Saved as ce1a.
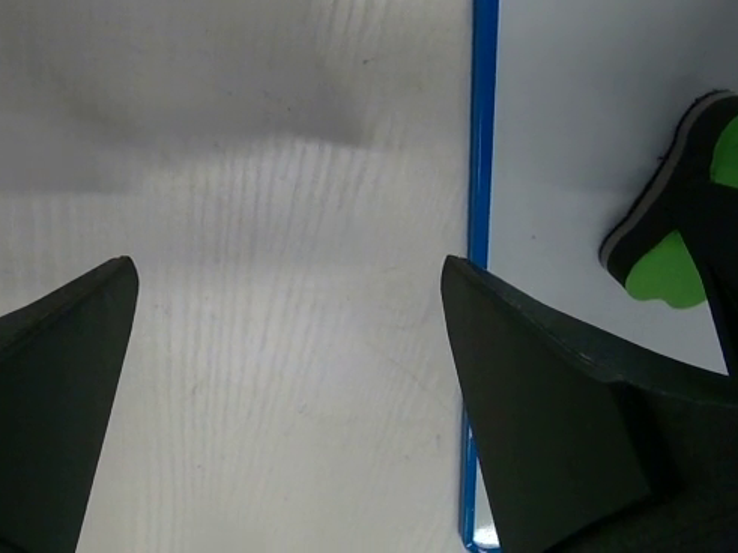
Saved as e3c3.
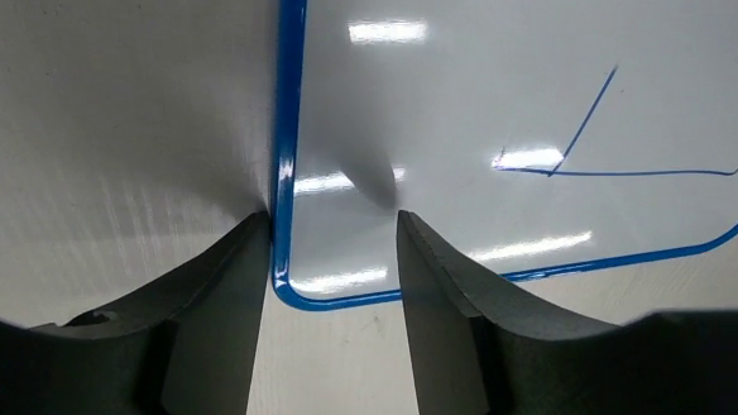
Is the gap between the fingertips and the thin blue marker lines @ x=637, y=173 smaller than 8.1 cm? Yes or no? No.
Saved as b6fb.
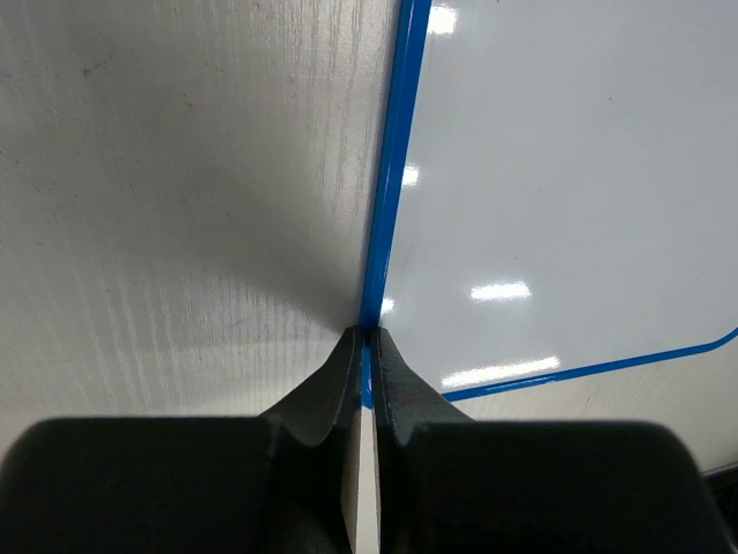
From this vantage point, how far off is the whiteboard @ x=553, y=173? Approximately 13.5 cm.
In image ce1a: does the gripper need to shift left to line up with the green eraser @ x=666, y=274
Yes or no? No.
